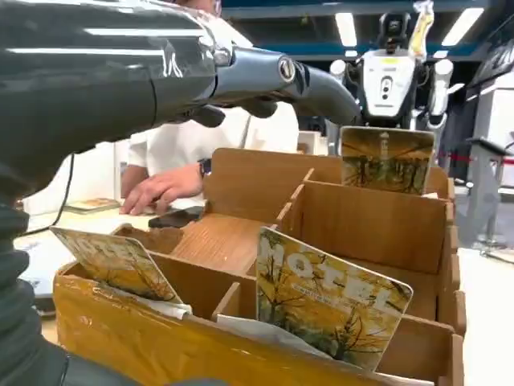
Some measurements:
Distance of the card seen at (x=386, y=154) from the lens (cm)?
In this image, the depth of the card seen at (x=386, y=154) is roughly 21.6 centimeters.
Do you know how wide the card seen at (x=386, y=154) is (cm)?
For the card seen at (x=386, y=154), the width is 5.3 centimeters.
